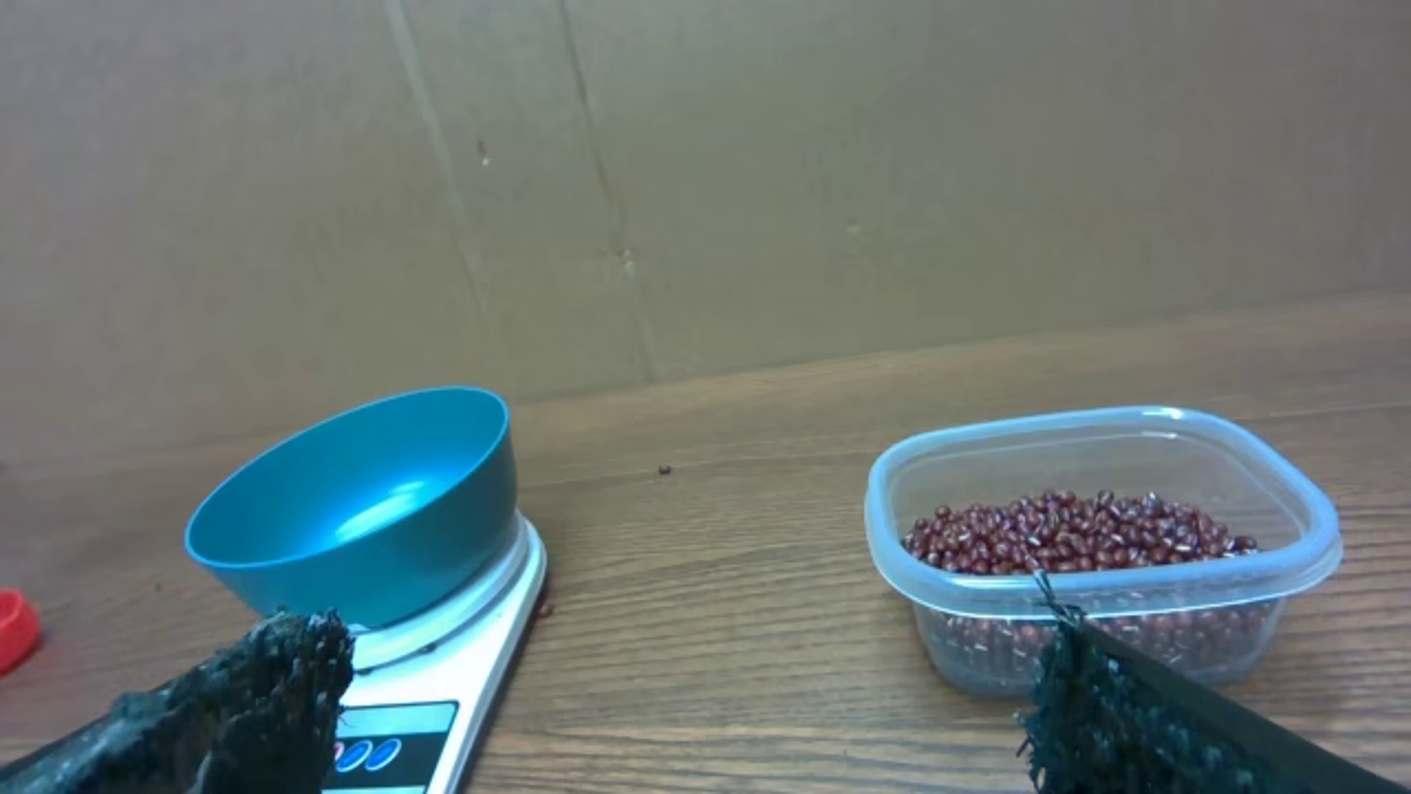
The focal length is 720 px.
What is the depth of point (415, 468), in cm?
45.9
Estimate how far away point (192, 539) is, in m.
0.344
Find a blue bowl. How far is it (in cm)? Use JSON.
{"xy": [408, 453], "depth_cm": 45.7}
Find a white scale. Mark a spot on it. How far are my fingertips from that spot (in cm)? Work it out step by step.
Where the fingertips would meet: at (698, 656), depth ≈ 9.5 cm
White scale: at (433, 662), depth ≈ 34.6 cm
Ahead = object depth − fingertip depth = 34.6 − 9.5 = 25.1 cm
Right of the fingertips ≈ -12.9 cm
Down from the fingertips ≈ 9.6 cm
Straight-line distance = √(ahead² + right² + down²) = √(25.1² + (-12.9)² + 9.6²) = 29.8 cm
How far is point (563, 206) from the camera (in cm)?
60.4
